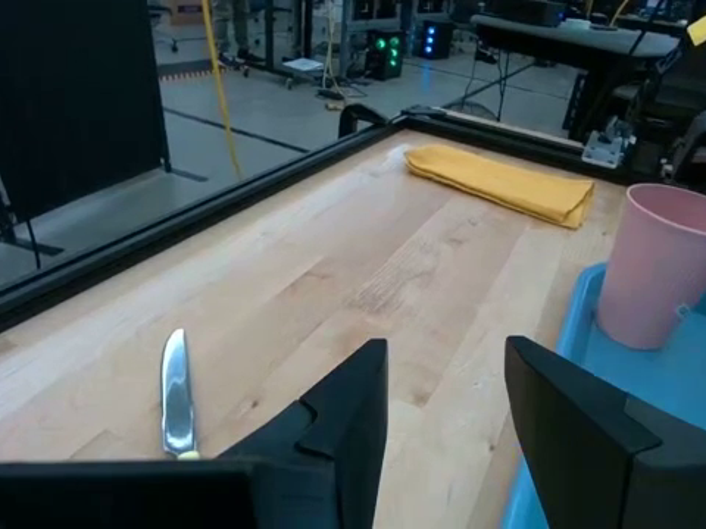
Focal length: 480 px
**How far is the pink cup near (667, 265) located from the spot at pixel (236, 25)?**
Looks like 485.3 centimeters.

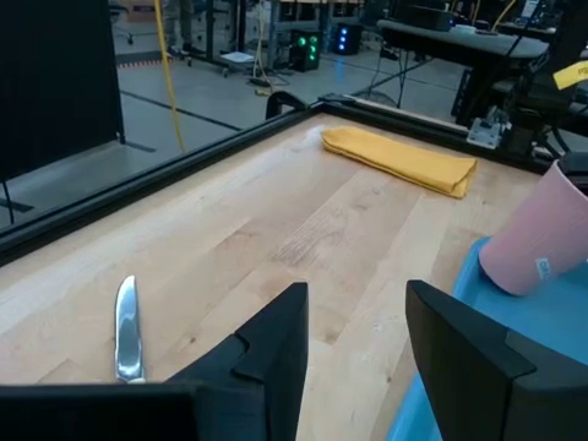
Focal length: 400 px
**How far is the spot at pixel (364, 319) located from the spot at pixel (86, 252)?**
Looks like 24.4 centimeters.

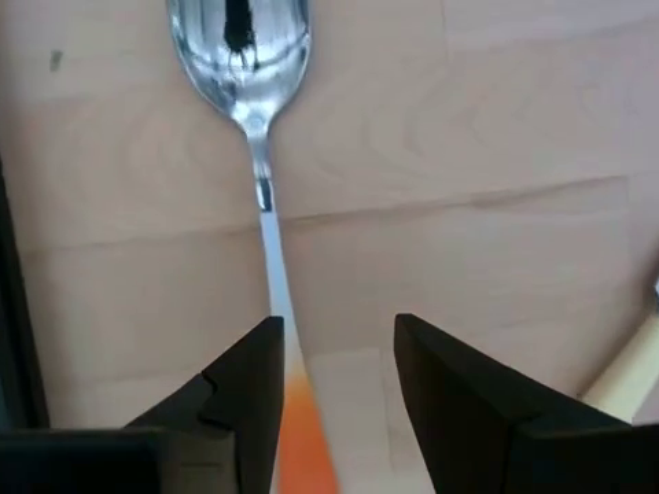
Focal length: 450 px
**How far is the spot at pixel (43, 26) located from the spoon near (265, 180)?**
Looks like 8.6 centimeters.

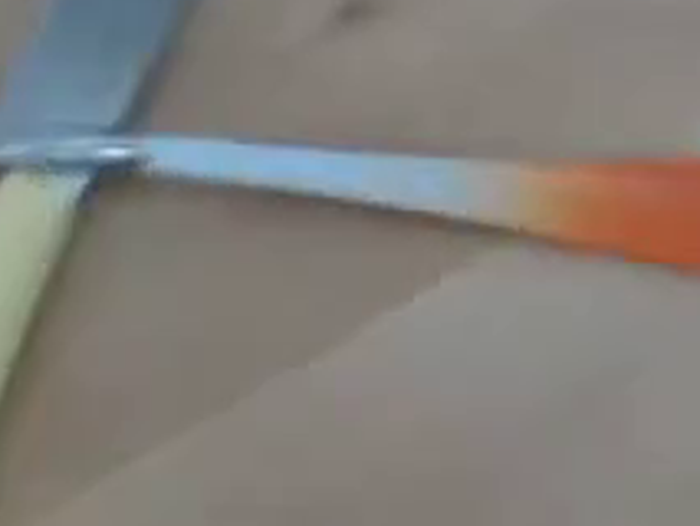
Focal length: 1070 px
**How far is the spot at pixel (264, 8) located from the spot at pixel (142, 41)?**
Looks like 1.9 centimeters.

